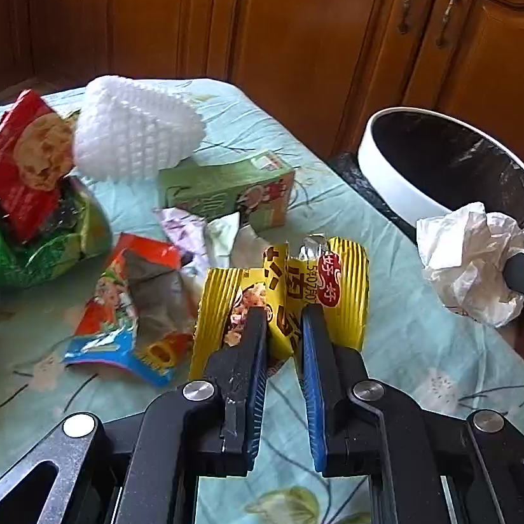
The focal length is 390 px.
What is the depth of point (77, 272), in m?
0.215
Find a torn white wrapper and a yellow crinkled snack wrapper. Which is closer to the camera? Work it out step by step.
Torn white wrapper: pixel (466, 248), depth ≈ 16.5 cm
Yellow crinkled snack wrapper: pixel (329, 274), depth ≈ 12.3 cm
Compare the depths: 12.3 < 16.5
Closer to the camera: yellow crinkled snack wrapper
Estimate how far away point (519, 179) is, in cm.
37.1
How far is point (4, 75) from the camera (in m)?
1.145
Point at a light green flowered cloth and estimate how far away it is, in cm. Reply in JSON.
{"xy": [286, 509], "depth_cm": 13.8}
